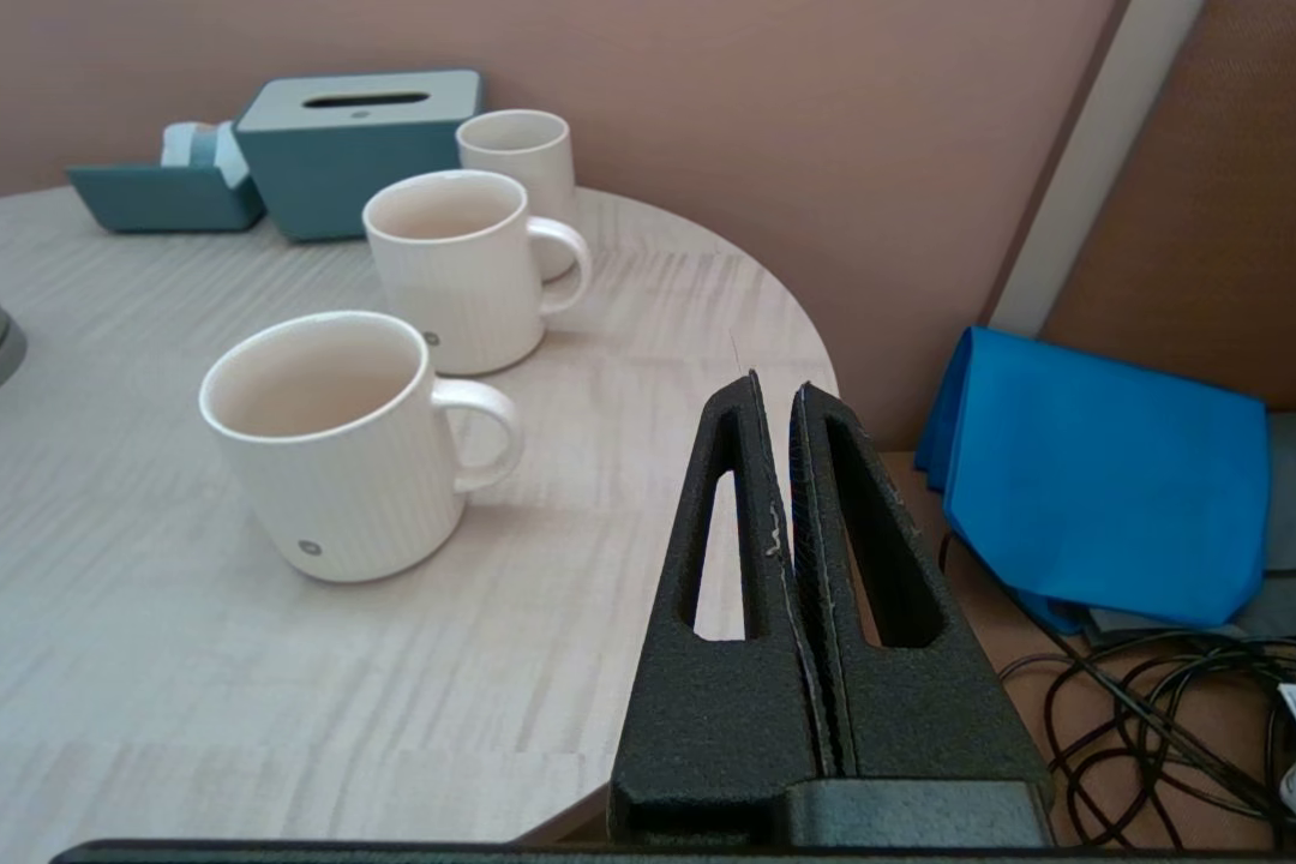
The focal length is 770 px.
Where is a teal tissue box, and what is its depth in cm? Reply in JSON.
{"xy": [137, 196], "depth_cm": 59.2}
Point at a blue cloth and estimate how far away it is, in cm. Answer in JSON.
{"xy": [1091, 457], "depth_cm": 69.9}
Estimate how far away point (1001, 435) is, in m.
0.70
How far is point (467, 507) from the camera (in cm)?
40.4
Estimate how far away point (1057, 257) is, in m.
0.75
